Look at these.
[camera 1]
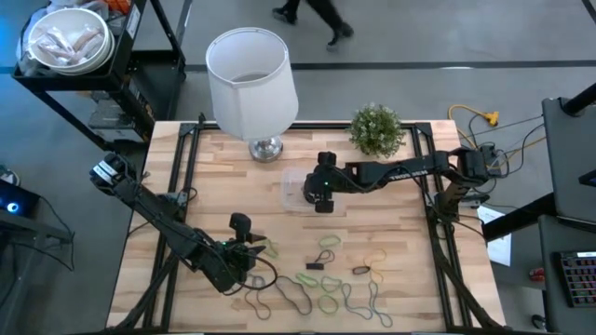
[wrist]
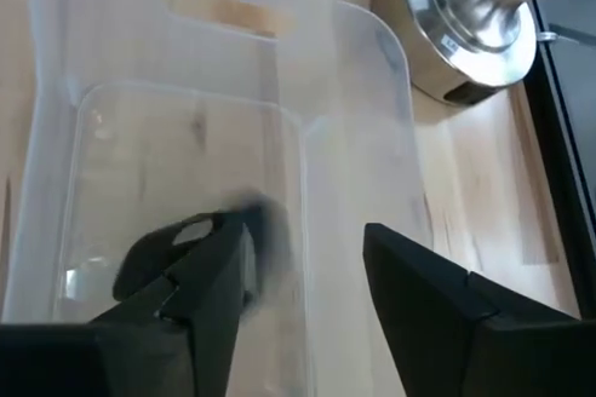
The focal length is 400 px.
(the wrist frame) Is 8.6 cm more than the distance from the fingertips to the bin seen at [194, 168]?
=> no
